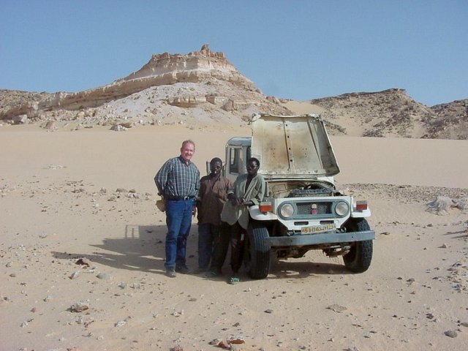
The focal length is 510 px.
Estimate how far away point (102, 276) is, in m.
6.885
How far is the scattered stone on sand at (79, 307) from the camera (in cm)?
557.2
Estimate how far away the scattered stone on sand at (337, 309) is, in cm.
562.9
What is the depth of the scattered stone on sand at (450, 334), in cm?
485.2
